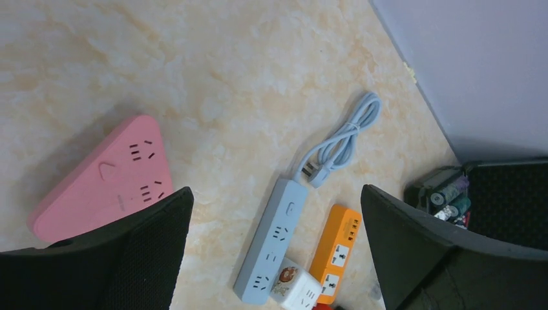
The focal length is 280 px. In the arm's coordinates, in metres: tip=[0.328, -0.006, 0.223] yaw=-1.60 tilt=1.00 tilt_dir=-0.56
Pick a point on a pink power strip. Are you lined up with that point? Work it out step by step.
Pink power strip: at (119, 182)
Going straight down, the gripper lands at: (165, 163)
Gap right in the picture ≈ -0.052 m
Gap up in the picture ≈ -0.013 m
Picture right, in the arm's axes = (cos(yaw), sin(yaw)) = (cos(-1.60), sin(-1.60)) = (-0.029, -1.000)
Picture up, in the arm's axes = (-sin(yaw), cos(yaw)) = (1.000, -0.029)
Move = gap right · picture right + gap up · picture up = -0.052 · (-0.029, -1.000) + (-0.013) · (1.000, -0.029) = (-0.011, 0.052) m
Goal = tip + move = (0.328, -0.006) + (-0.011, 0.052) = (0.317, 0.046) m
Distance to move = √((-0.011)² + 0.052²) = 0.053 m
Lined up (within 0.02 m)? 0.053 ≥ 0.02, so no
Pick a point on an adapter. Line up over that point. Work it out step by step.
Adapter: at (339, 235)
Going straight down, the gripper lands at: (165, 163)
Gap right in the picture ≈ 0.263 m
Gap up in the picture ≈ -0.130 m
Picture right, in the arm's axes = (cos(yaw), sin(yaw)) = (cos(-1.60), sin(-1.60)) = (-0.029, -1.000)
Picture up, in the arm's axes = (-sin(yaw), cos(yaw)) = (1.000, -0.029)
Move = gap right · picture right + gap up · picture up = 0.263 · (-0.029, -1.000) + (-0.130) · (1.000, -0.029) = (-0.138, -0.259) m
Goal = tip + move = (0.328, -0.006) + (-0.138, -0.259) = (0.190, -0.265) m
Distance to move = √((-0.138)² + (-0.259)²) = 0.293 m
Lined up to begin with (within 0.02 m)? 0.293 ≥ 0.02, so no
